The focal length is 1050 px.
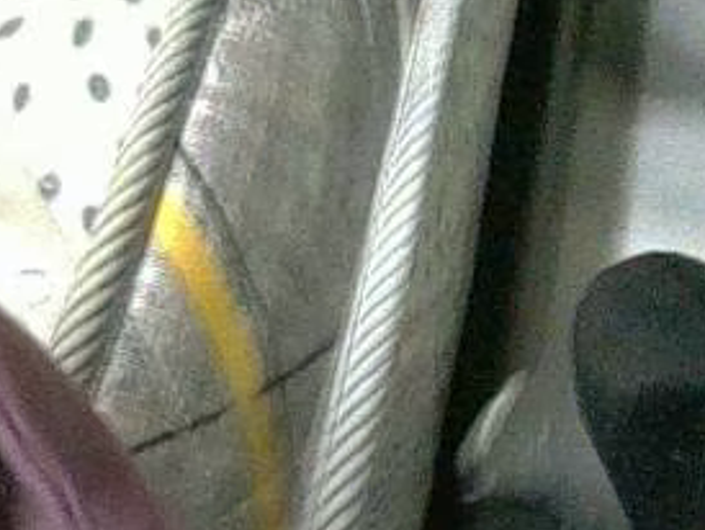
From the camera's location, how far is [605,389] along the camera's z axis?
100mm

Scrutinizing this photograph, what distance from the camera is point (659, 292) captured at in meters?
0.097

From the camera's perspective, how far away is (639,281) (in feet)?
0.331

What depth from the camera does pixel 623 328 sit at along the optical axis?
99mm

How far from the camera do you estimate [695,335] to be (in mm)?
88

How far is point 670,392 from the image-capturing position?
0.087 metres

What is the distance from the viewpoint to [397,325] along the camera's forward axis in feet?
0.622
